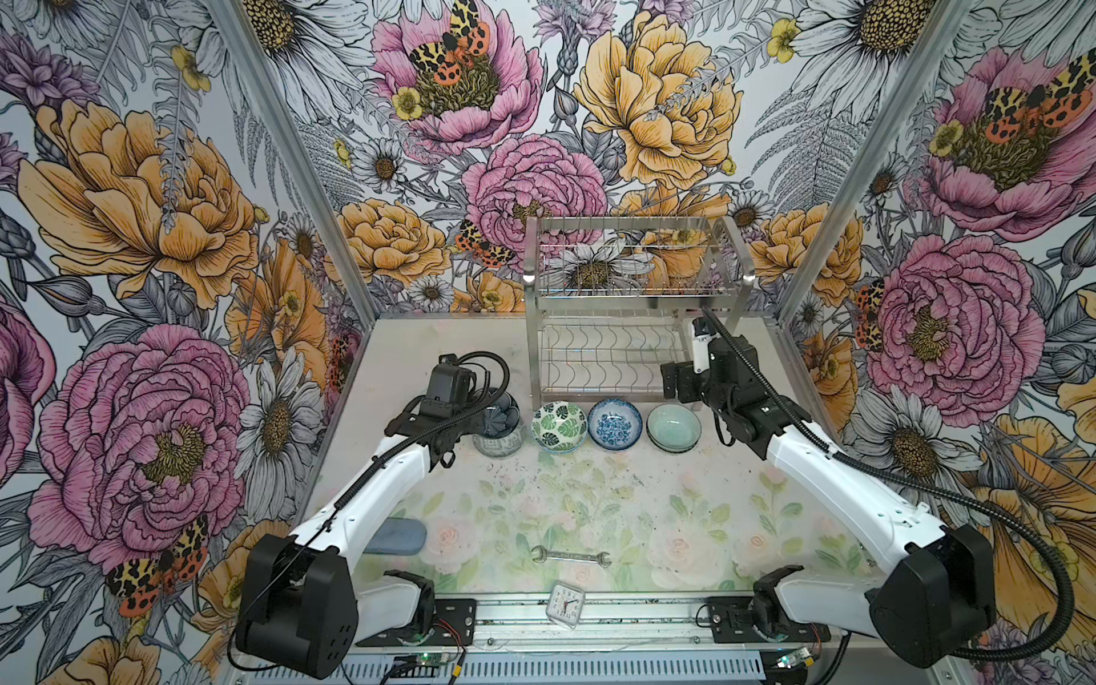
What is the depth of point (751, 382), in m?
0.62
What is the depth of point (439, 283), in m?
1.18
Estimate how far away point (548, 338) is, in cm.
114.8
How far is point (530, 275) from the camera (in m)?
0.74
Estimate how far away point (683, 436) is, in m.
0.95
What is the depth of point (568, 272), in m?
1.16
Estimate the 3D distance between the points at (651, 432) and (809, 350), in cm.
57.3
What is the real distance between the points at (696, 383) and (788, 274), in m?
0.66
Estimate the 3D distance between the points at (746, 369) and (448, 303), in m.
0.87
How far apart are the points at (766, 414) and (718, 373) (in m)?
0.09
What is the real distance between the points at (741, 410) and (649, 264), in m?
0.64
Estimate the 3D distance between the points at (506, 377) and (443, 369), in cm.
9.9
